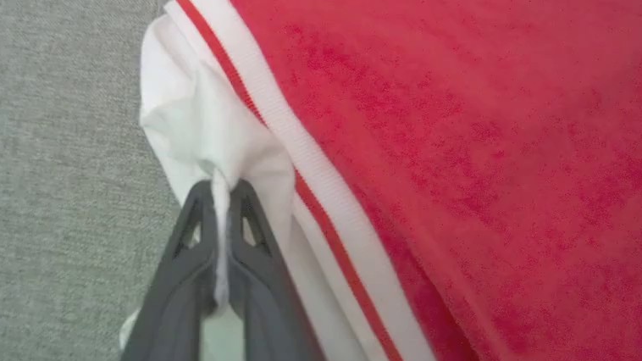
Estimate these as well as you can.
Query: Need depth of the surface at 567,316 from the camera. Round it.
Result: About 14 cm
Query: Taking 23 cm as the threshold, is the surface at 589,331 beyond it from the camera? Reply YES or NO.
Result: NO
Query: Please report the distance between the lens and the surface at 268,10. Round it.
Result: About 13 cm
